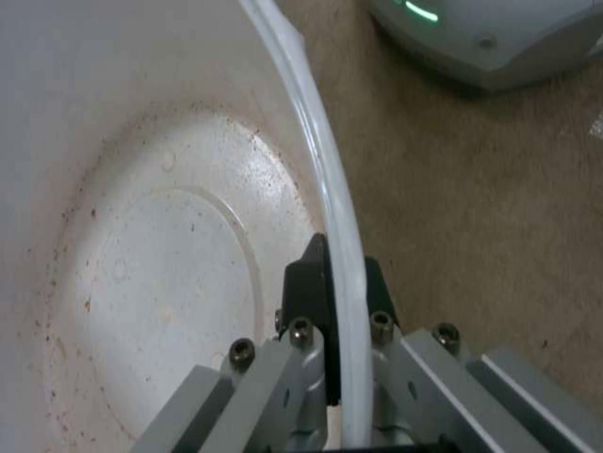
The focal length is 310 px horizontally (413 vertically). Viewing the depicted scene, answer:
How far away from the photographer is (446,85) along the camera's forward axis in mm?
630

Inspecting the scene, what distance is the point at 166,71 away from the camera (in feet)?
0.590

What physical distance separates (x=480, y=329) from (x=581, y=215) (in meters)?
0.229

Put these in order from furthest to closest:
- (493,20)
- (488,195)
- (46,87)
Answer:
(488,195)
(493,20)
(46,87)

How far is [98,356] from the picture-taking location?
0.197 meters

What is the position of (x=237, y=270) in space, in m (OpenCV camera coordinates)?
(-0.040, 0.020, 0.190)

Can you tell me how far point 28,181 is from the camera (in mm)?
185

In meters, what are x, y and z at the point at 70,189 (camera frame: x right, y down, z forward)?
(-0.151, -0.019, 0.199)

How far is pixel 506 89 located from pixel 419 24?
0.720ft

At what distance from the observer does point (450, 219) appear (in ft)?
2.042

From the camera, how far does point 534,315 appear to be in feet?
1.863

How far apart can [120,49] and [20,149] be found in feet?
0.247

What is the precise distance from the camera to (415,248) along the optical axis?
0.645 m

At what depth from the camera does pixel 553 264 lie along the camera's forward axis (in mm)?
559

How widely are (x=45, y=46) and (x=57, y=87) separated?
17 millimetres

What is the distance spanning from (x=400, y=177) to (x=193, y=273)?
1.827 feet

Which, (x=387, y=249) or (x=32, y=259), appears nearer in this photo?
(x=32, y=259)

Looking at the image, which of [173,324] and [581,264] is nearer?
[173,324]

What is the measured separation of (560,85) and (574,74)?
0.077 feet

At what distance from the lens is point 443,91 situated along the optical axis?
0.632 metres

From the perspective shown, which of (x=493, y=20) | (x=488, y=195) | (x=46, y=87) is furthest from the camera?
(x=488, y=195)

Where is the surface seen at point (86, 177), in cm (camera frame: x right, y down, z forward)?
(-14.2, -2.5, 20.1)

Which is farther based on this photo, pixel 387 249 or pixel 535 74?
pixel 387 249
